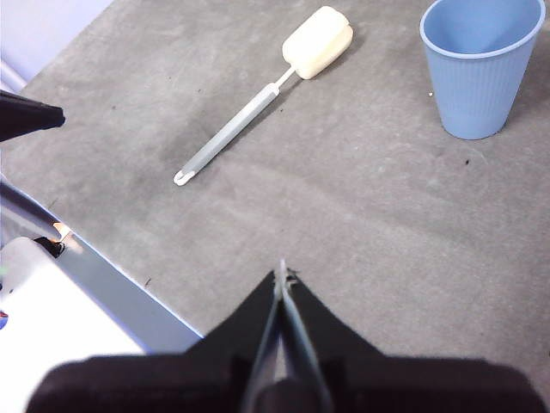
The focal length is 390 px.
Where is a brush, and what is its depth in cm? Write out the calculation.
Pixel: (262, 104)
Endpoints: (177, 183), (344, 16)
Apparent size = √((344 - 177)² + (183 - 16)²) = 236 px
Actual size ≈ 27.1 cm
Distance from the camera = focal length · actual size / apparent size = 390 · 27.1 / 236 = 44.8 cm
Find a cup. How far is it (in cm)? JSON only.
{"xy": [480, 63], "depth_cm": 27.1}
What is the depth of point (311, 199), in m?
0.383
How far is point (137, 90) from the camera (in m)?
0.584
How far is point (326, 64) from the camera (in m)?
0.460
